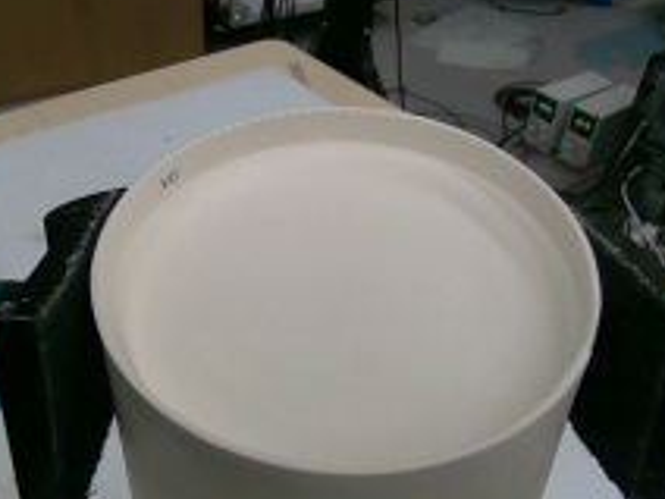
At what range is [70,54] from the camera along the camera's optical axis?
191.2 centimetres

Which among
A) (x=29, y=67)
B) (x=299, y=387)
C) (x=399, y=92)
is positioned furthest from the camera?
(x=399, y=92)

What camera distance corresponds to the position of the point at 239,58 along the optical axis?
72.2 centimetres

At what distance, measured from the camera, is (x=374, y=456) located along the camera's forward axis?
7.0 cm

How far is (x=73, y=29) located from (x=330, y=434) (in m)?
2.044

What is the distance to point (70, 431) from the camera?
7.9 centimetres

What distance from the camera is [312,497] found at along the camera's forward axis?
67mm

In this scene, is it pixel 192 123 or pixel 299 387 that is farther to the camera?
pixel 192 123

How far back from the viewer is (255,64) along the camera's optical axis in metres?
0.713

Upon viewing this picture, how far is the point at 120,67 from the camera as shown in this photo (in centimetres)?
201.3

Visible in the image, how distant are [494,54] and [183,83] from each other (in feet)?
6.155

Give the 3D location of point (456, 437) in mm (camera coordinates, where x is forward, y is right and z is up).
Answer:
(72, 13, -20)

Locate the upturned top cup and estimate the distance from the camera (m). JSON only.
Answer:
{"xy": [346, 371], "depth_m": 0.076}

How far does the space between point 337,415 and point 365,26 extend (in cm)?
157.1

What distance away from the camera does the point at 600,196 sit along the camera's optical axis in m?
1.673

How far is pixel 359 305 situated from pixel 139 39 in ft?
6.900

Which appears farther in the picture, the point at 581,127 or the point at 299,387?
the point at 581,127

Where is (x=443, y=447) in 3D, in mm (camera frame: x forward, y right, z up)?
(72, 11, -21)
